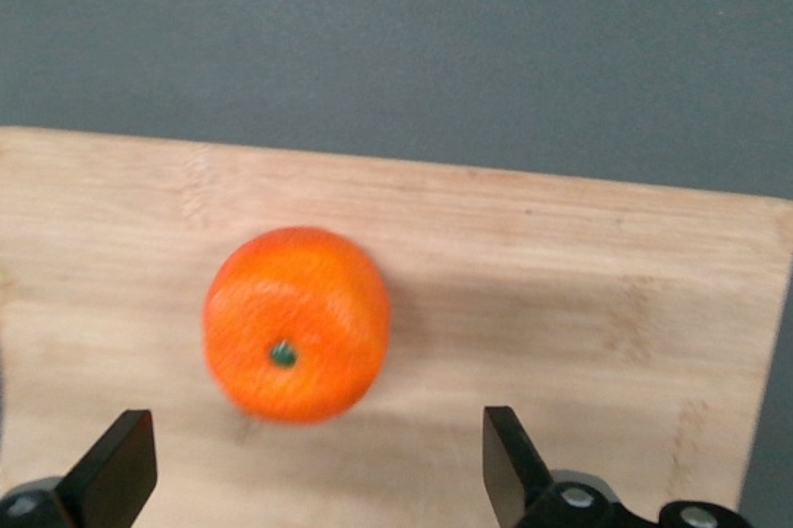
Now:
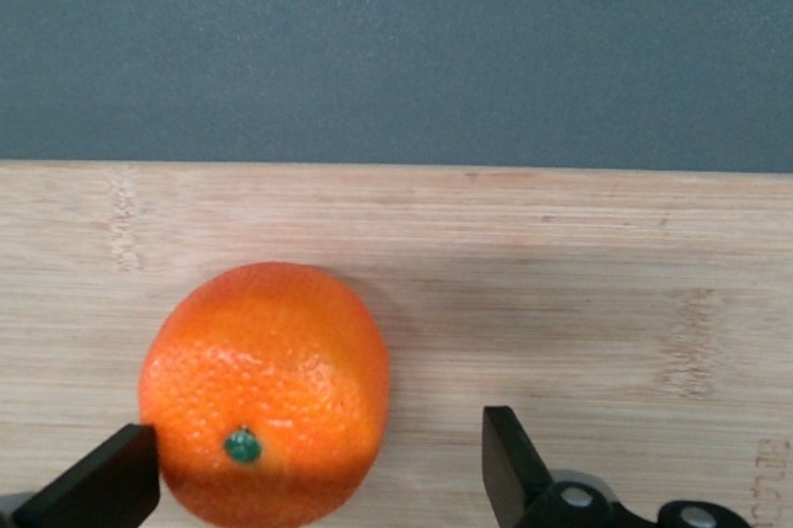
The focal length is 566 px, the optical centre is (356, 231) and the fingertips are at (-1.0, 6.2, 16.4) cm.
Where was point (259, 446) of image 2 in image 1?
[295, 355]
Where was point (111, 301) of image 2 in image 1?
[177, 252]
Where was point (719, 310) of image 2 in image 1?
[658, 294]
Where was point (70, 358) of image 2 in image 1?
[140, 296]
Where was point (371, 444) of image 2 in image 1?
[376, 359]
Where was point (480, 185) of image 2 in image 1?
[478, 182]
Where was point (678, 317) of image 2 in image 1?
[626, 298]
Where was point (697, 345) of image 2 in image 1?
[639, 320]
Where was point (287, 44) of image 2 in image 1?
[333, 59]
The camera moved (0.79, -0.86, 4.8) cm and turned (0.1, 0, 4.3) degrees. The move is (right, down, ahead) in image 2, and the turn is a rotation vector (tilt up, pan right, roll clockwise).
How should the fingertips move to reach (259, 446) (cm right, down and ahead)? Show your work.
Match in image 1: (295, 355)
Lens distortion: small
Corrected for the turn = (295, 355) rotated by (-0.1, 0, -4.3) degrees = (304, 360)
Shift in y = 360 - 446 = -86 px
Pixels from centre = 360 - 231 = 129 px
Depth = (focal length * move down - pixels from centre * move ahead) / shift = (566 * (-0.86) - 129 * 4.8) / (-86) = (-486.76 - 619.2) / (-86) = -1105.96 / (-86) = 12.9 cm
Right of the camera = (x - centre x) * depth / focal length = (259 - 356) * 12.9 / 566 = -2.2 cm
Down from the camera = (y - centre y) * depth / focal length = (446 - 231) * 12.9 / 566 = 4.9 cm
Offset = (right, down, depth) - fingertips = (-2.2, 4.9, 12.9) - (-1.0, 6.2, 16.4) = (-1.2, -1.3, -3.5) cm
Between the fingers? maybe
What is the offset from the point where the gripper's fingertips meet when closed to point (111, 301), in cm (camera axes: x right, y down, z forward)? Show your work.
Match in image 1: (177, 252)
Lens distortion: small
Corrected for the turn = (177, 252) rotated by (-0.1, 0, -4.3) degrees = (179, 266)
Shift in x = 179 - 111 = 68 px
Pixels from centre = 179 - 356 = -177 px
Depth = (focal length * move right - pixels from centre * move ahead) / shift = (566 * 0.79 - (-177) * 4.8) / 68 = (447.14 - (-849.6)) / 68 = 1296.74 / 68 = 19.1 cm
Right of the camera = (x - centre x) * depth / focal length = (111 - 356) * 19.1 / 566 = -8.3 cm
Down from the camera = (y - centre y) * depth / focal length = (301 - 231) * 19.1 / 566 = 2.4 cm
Offset = (right, down, depth) - fingertips = (-8.3, 2.4, 19.1) - (-1.0, 6.2, 16.4) = (-7.3, -3.8, 2.7) cm
Between the fingers? no
